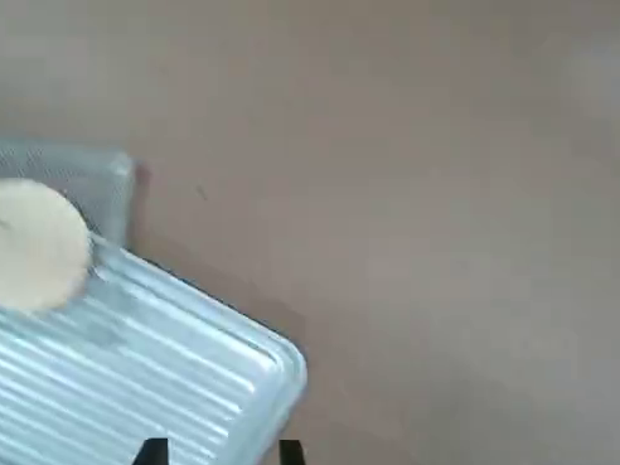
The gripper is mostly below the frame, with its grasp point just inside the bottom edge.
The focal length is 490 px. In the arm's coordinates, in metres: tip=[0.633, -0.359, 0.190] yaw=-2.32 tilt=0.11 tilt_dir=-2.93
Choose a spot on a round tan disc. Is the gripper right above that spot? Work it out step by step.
Round tan disc: pixel (23, 236)
Spot straight below the gripper: (219, 328)
Error right in the picture ≈ -0.124 m
Error up in the picture ≈ 0.066 m
Picture right, in the arm's axes = (cos(yaw), sin(yaw)) = (cos(-2.32), sin(-2.32)) = (-0.681, -0.732)
Picture up, in the arm's axes = (-sin(yaw), cos(yaw)) = (0.732, -0.681)
Move = error right × picture right + error up × picture up = -0.124 × (-0.681, -0.732) + 0.066 × (0.732, -0.681) = (0.133, 0.046) m
Goal = tip + move = (0.633, -0.359) + (0.133, 0.046) = (0.766, -0.313) m
Distance to move = √(0.133² + 0.046²) = 0.141 m
Lined up (within 0.02 m)? 0.141 ≥ 0.02, so no
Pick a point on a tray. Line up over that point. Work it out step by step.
Tray: pixel (30, 408)
Spot straight below the gripper: (219, 328)
Error right in the picture ≈ -0.135 m
Error up in the picture ≈ -0.056 m
Picture right, in the arm's axes = (cos(yaw), sin(yaw)) = (cos(-2.32), sin(-2.32)) = (-0.681, -0.732)
Picture up, in the arm's axes = (-sin(yaw), cos(yaw)) = (0.732, -0.681)
Move = error right × picture right + error up × picture up = -0.135 × (-0.681, -0.732) + (-0.056) × (0.732, -0.681) = (0.051, 0.137) m
Goal = tip + move = (0.633, -0.359) + (0.051, 0.137) = (0.684, -0.222) m
Distance to move = √(0.051² + 0.137²) = 0.146 m
Already lined up (within 0.02 m)? 0.146 ≥ 0.02, so no
